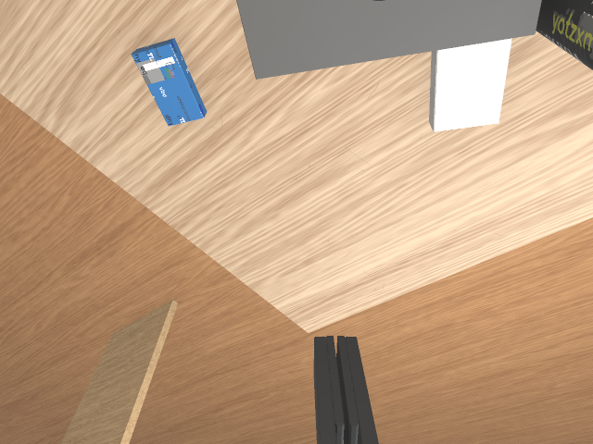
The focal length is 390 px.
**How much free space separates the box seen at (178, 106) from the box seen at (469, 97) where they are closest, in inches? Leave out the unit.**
8

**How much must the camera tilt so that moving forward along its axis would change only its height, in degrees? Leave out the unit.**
41

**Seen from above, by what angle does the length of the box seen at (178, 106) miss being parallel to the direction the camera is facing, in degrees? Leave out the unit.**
19

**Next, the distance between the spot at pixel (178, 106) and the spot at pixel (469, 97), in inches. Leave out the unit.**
10

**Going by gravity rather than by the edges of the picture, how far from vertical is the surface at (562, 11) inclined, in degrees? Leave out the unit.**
0

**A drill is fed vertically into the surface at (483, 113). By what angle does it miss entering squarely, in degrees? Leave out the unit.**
0

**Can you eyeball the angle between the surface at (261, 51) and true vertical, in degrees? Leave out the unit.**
90

